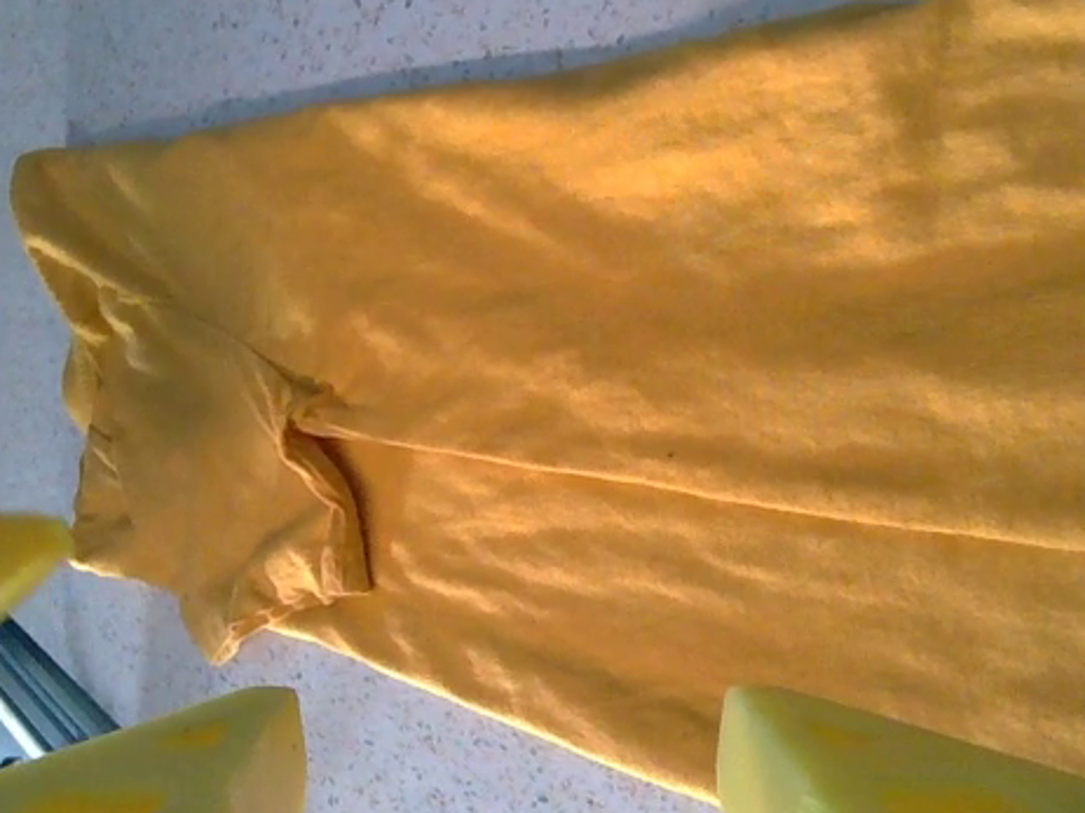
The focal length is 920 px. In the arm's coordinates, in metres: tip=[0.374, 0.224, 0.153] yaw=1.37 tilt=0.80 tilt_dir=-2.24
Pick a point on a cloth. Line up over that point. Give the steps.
Cloth: pixel (781, 354)
Where the gripper would land: (949, 485)
Error right in the image ~ -0.038 m
Error up in the image ~ 0.026 m
Image right, in the arm's axes = (cos(yaw), sin(yaw)) = (cos(1.37), sin(1.37)) = (0.199, 0.980)
Image up, in the arm's axes = (-sin(yaw), cos(yaw)) = (-0.980, 0.199)
Move = error right * image right + error up * image up = -0.038 * (0.199, 0.980) + 0.026 * (-0.980, 0.199) = (-0.033, -0.032) m
Target = tip + move = (0.374, 0.224) + (-0.033, -0.032) = (0.341, 0.192) m
Distance to move = sqrt((-0.033)**2 + (-0.032)**2) = 0.046 m
Lined up to begin with (within 0.02 m)? 0.046 >= 0.02, so no
